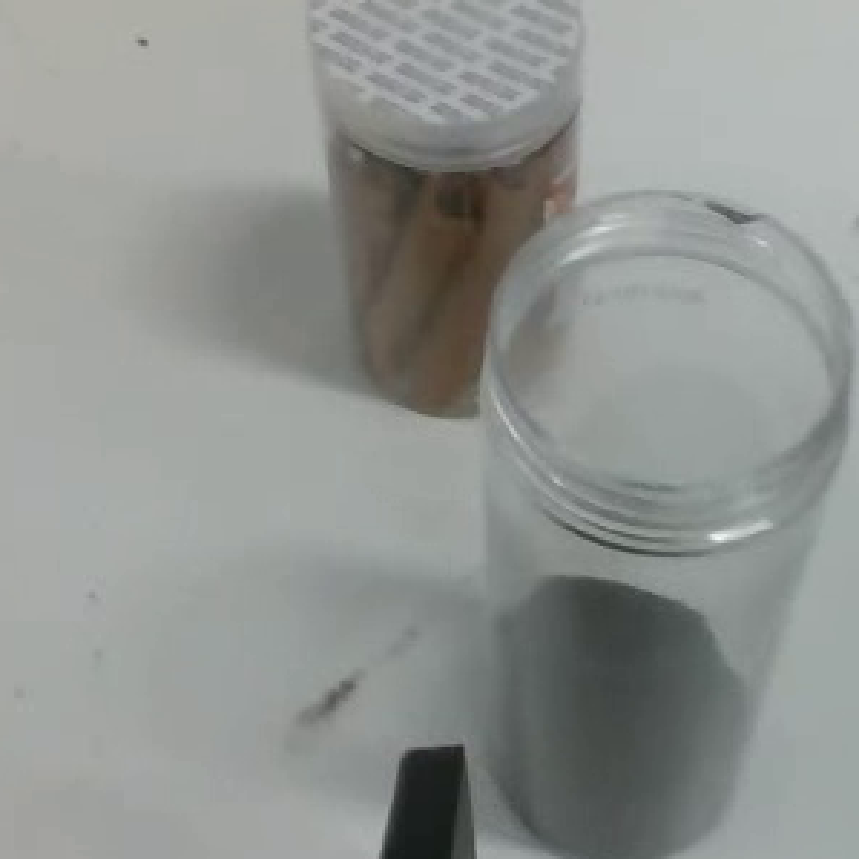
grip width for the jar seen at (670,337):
0.06 m.
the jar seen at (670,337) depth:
0.29 m.
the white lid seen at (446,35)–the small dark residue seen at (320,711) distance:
0.17 m.
